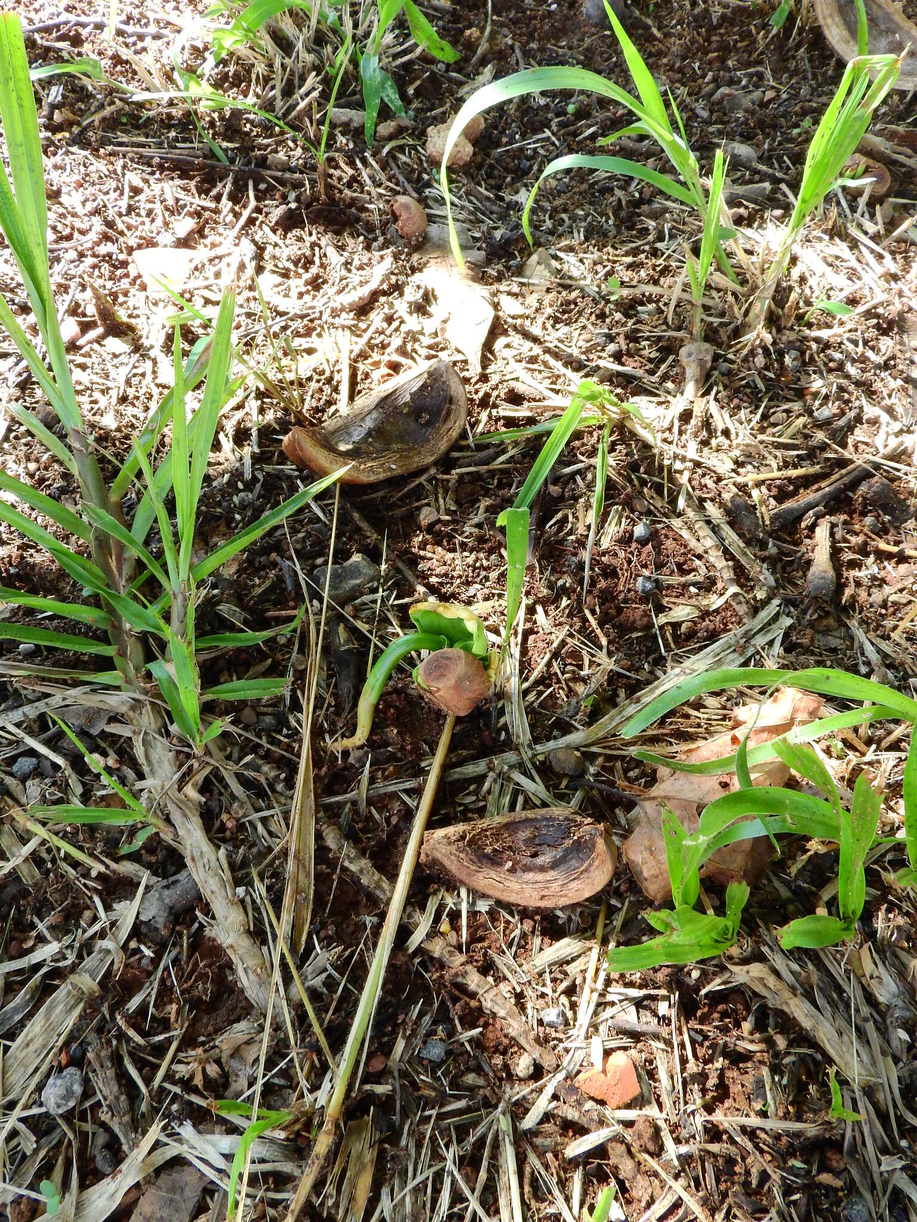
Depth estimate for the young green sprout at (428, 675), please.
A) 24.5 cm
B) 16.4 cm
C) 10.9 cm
A

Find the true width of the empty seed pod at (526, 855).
2.4 cm.

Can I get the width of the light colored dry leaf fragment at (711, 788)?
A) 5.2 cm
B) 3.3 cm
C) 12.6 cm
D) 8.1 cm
B

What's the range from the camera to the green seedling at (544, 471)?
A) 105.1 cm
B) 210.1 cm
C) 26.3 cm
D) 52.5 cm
C

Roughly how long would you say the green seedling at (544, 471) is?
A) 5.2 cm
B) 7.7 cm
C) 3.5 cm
B

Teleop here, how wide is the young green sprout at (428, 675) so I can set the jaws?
3.1 cm.

